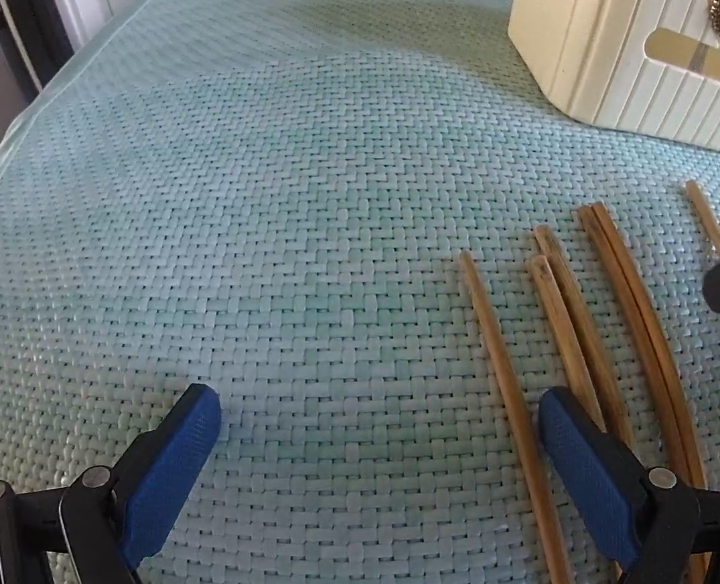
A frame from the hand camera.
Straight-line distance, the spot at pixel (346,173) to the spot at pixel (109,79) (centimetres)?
approximately 21.1 centimetres

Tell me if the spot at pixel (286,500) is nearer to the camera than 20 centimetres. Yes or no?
yes

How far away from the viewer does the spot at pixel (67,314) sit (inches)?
approximately 5.2 inches

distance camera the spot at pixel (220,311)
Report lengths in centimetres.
approximately 13.3 centimetres

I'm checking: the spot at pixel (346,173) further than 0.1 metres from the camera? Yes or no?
yes

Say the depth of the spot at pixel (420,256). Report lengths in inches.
approximately 5.6 inches

